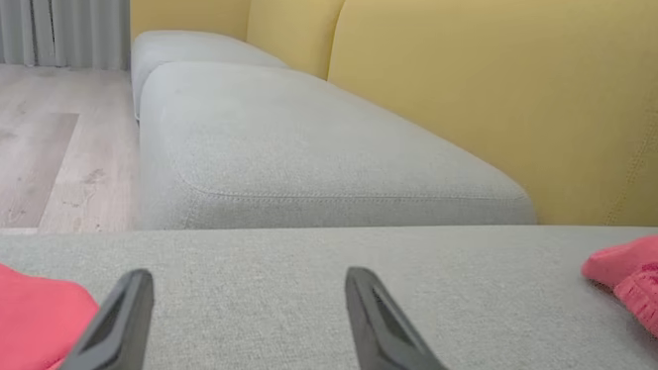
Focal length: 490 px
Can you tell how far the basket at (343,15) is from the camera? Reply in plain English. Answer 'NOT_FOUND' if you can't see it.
NOT_FOUND
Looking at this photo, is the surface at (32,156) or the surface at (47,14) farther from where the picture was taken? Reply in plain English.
The surface at (47,14), it's more distant.
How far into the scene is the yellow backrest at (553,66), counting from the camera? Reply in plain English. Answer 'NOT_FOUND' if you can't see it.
Around 85.3 centimeters.
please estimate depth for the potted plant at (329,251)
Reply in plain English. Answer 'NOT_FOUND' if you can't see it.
NOT_FOUND
